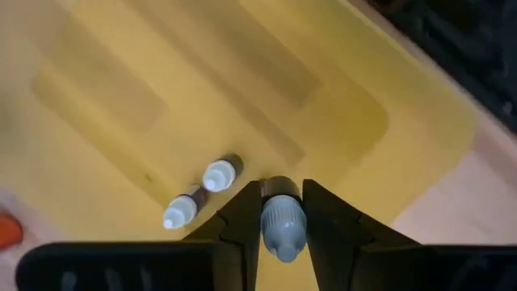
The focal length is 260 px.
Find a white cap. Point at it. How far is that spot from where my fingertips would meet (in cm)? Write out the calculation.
Where the fingertips would meet: at (284, 193), depth ≈ 11.0 cm
White cap: at (182, 209), depth ≈ 16.4 cm
Forward = object depth - fingertip depth = 16.4 - 11.0 = 5.4 cm
Right of the fingertips ≈ -5.9 cm
Down from the fingertips ≈ 2.0 cm
Straight-line distance = √(forward² + right² + down²) = √(5.4² + (-5.9)² + 2.0²) = 8.2 cm
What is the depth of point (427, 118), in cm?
17.1
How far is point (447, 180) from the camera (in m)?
0.17
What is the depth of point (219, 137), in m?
0.19
